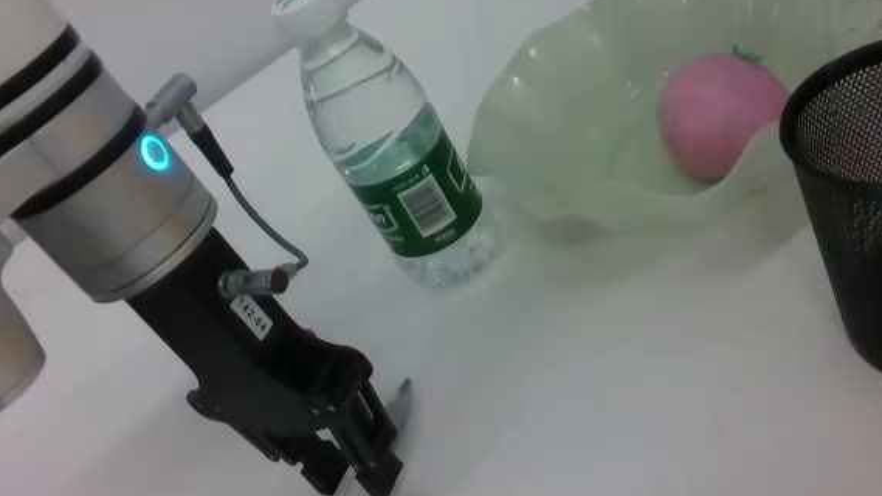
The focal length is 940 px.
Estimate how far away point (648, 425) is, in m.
0.390
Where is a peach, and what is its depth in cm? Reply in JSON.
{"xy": [723, 117], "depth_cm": 44.8}
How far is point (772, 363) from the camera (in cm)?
38.7
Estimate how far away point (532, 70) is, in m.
0.560
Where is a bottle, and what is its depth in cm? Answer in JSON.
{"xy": [385, 157], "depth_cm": 46.8}
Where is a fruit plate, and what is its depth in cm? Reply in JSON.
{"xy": [569, 143], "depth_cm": 54.9}
